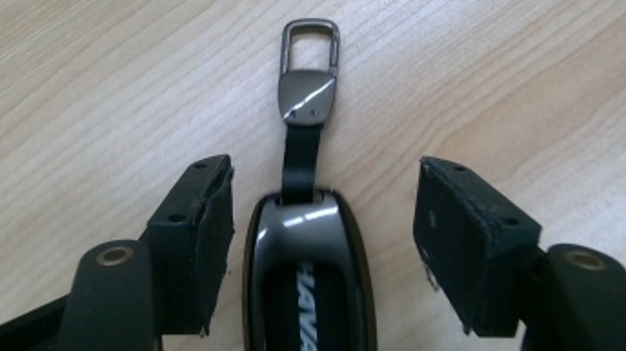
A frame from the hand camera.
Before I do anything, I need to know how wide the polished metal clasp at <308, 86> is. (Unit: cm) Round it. 2 centimeters or so.
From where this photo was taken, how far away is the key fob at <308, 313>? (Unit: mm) I'd estimate 121 millimeters.
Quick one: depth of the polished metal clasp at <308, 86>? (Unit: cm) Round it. 14 centimeters from the camera.
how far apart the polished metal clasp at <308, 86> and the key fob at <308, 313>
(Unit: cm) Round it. Roughly 8 centimeters.
